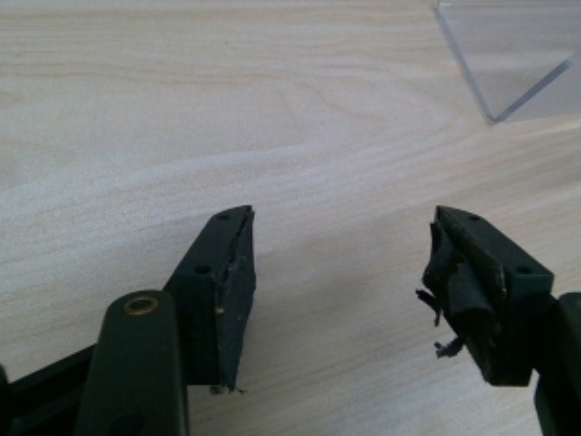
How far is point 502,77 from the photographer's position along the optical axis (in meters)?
0.175

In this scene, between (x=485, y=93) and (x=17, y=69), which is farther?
(x=485, y=93)

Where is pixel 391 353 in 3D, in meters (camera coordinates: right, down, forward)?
(0.032, 0.043, 0.123)

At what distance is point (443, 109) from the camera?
15.9 centimetres

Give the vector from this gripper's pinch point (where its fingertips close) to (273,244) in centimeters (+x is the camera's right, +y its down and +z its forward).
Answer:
(-2.1, 0.1, 1.5)

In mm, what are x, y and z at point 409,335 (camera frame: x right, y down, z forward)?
(39, 38, 126)

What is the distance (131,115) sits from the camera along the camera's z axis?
5.24 inches

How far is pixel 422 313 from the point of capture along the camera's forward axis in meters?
0.130

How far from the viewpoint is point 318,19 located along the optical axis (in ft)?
0.529

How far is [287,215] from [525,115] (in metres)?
0.112

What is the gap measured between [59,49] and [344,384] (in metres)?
0.144

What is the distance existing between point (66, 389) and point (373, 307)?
88 mm

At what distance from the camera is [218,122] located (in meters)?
0.138

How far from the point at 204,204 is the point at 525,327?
0.095 metres

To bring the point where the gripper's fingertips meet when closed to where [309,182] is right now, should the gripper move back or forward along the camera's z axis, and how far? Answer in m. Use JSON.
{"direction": "forward", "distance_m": 0.024}

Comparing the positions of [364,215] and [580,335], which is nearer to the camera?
[580,335]

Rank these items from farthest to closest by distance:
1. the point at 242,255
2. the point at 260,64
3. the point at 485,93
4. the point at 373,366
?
the point at 485,93 → the point at 260,64 → the point at 373,366 → the point at 242,255

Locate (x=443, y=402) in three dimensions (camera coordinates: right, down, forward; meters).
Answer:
(0.048, 0.058, 0.121)

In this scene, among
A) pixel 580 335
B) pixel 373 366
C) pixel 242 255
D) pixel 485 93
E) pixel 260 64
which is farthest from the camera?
pixel 485 93

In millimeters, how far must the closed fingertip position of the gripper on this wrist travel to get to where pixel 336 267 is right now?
18

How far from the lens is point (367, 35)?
0.538 feet

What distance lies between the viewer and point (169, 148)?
0.132 meters

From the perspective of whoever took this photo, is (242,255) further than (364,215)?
No

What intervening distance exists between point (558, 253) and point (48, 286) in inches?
6.84

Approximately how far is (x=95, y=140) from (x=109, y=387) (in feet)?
0.316

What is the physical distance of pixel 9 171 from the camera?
0.392 ft

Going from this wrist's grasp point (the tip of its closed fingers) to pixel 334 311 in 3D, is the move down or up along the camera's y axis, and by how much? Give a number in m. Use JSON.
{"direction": "down", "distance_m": 0.022}
